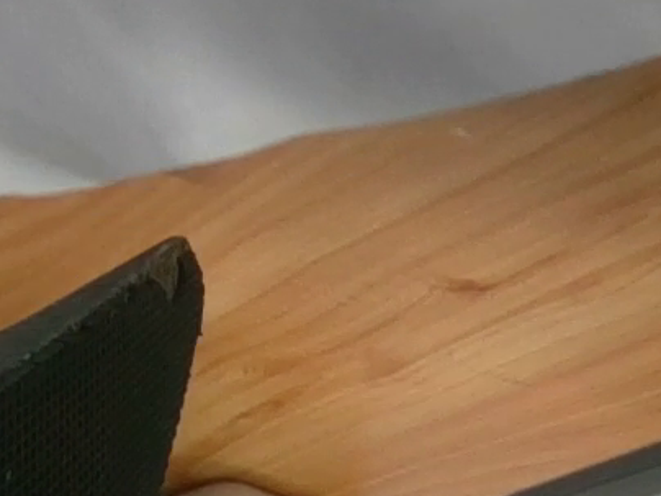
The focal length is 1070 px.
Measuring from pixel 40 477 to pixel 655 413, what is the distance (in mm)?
167

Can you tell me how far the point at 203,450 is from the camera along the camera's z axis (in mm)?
267

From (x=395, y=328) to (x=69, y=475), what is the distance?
0.334 feet

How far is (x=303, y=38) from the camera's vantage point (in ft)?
0.444

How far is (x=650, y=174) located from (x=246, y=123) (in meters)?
0.061

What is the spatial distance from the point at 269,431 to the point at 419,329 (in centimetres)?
6.4

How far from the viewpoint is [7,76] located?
0.146 m

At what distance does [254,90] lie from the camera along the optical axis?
5.73 inches

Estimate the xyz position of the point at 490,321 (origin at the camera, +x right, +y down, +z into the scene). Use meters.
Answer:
(0.031, 0.014, 0.202)

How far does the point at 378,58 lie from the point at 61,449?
60mm

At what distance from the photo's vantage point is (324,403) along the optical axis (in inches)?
9.41

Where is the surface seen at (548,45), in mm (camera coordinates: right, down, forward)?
(28, -26, 133)

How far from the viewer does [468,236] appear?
0.176m

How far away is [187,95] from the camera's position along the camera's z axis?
147mm

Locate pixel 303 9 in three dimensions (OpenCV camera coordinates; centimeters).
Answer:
(-0.3, -2.9, 13.0)

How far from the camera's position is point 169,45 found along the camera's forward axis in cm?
13.8

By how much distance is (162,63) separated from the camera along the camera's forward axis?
141 millimetres
